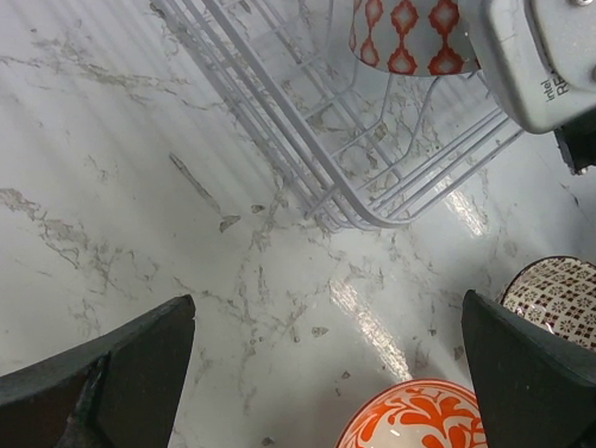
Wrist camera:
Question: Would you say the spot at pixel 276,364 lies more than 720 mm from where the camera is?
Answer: Nope.

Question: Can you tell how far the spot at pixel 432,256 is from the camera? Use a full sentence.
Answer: The picture puts the spot at pixel 432,256 at a depth of 333 mm.

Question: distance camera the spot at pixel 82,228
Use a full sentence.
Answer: The spot at pixel 82,228 lies at roughly 286 mm from the camera.

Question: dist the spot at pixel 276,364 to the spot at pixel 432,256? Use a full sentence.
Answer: Between the spot at pixel 276,364 and the spot at pixel 432,256, the distance is 135 mm.

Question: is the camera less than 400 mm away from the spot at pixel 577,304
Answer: Yep.

